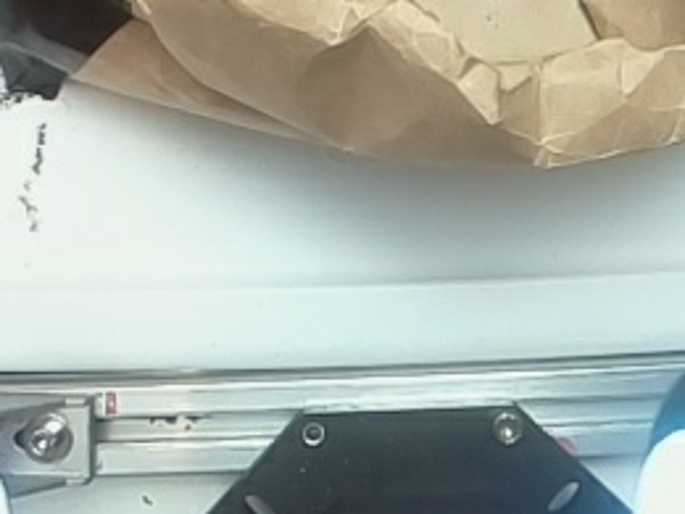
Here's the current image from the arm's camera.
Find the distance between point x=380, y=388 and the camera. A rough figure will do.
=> 29 centimetres or so.
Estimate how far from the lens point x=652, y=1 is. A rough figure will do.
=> Roughly 28 centimetres.
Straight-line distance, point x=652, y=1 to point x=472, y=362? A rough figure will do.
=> Roughly 13 centimetres.
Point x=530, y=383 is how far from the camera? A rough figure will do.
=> It's about 29 centimetres away.
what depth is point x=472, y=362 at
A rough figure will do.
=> Close to 29 centimetres.
